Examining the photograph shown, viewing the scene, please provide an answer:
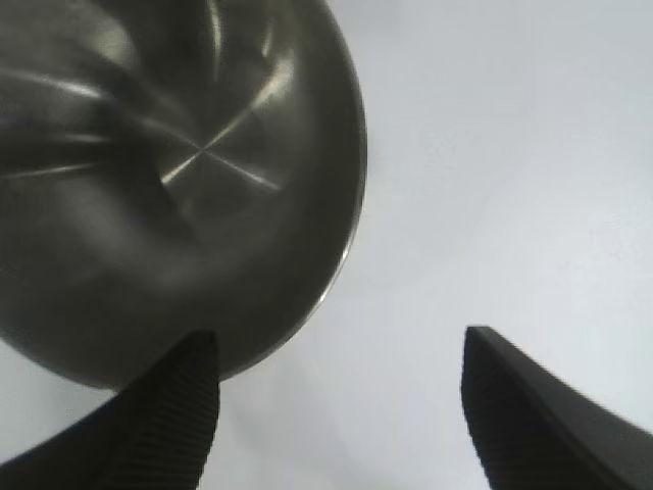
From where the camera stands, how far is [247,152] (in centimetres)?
30.3

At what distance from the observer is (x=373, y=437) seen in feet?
1.042

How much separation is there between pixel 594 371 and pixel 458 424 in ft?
0.270

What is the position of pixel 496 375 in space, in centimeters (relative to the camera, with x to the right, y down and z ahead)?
(3.1, 2.7, 9.9)

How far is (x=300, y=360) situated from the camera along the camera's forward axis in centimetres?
31.9

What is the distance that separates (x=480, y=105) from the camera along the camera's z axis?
0.295 meters

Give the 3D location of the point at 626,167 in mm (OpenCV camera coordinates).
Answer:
(162, -36, 289)

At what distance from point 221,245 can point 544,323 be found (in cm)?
19.0

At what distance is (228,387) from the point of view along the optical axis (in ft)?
1.071

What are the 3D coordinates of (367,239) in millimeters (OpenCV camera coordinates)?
(22, 3, 308)

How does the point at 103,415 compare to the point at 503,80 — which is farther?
the point at 503,80

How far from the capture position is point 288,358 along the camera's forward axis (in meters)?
0.320

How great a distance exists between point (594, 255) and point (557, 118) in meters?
0.079

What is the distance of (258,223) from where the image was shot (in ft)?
0.996

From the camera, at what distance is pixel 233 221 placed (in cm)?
30.6

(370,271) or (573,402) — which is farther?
(370,271)

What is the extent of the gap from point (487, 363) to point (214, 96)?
24.0 cm

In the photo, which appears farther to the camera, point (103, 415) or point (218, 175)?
point (218, 175)

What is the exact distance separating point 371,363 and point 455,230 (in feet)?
0.308

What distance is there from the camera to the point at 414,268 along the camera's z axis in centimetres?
30.6

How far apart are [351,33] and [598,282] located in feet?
0.649
